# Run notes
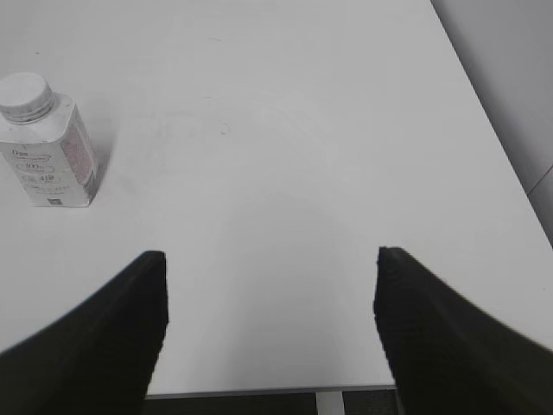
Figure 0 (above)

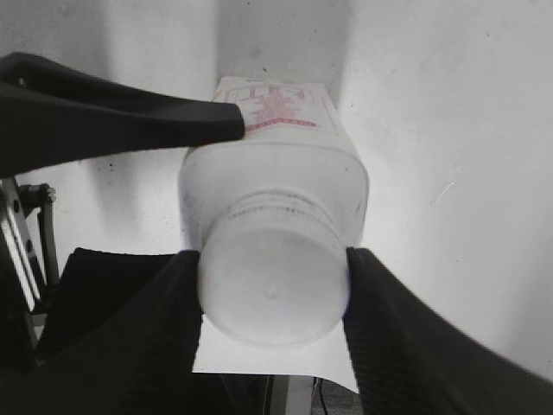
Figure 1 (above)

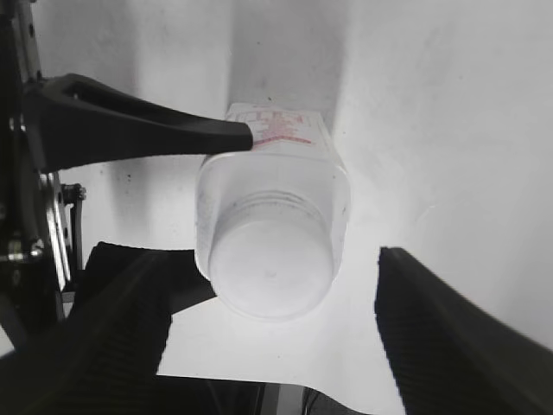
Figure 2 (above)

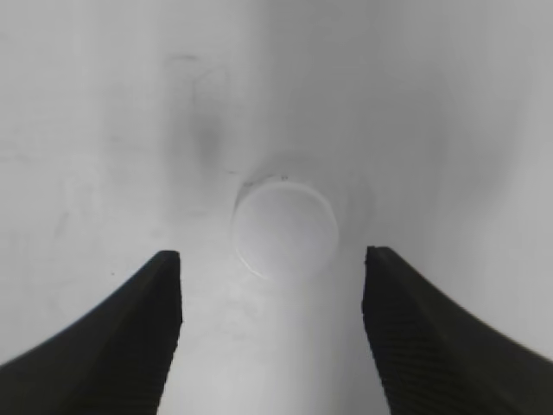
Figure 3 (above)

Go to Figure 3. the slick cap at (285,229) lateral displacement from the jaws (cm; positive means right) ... 0.5
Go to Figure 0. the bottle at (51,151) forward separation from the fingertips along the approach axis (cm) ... 22.9
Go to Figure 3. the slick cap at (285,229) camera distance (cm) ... 15.9
